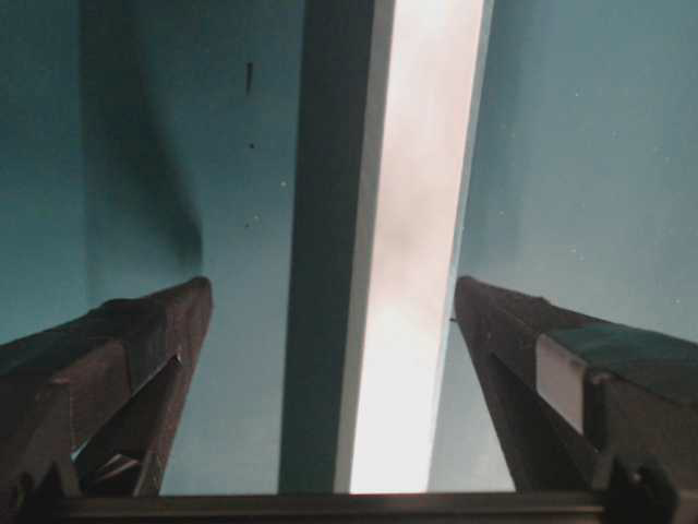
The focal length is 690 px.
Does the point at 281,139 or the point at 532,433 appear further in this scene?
the point at 281,139

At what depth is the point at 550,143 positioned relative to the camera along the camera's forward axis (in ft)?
0.568

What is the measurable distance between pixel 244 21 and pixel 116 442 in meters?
0.096

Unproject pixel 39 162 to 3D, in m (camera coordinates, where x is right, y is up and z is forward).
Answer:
(-0.071, 0.023, 0.166)

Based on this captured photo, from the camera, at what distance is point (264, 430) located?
0.628 ft

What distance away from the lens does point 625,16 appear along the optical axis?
0.540ft

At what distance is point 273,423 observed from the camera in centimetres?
19.1

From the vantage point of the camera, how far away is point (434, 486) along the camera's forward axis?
0.203 meters

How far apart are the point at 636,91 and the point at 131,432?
140mm

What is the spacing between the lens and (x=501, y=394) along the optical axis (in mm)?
142

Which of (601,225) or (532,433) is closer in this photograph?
(532,433)

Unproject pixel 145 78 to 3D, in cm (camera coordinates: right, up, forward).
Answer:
(-4.5, 4.2, 16.2)

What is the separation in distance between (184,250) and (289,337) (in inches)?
1.38

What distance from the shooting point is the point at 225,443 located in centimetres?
19.3

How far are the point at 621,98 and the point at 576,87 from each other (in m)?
0.012

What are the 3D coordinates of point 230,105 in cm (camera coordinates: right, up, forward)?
(-2.5, 3.6, 16.5)

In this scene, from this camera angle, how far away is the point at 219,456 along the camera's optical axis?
0.194m

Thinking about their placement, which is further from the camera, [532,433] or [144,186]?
[144,186]

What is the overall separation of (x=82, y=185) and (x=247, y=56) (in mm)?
51

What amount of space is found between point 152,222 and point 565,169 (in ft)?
0.343

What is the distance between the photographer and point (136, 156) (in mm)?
167
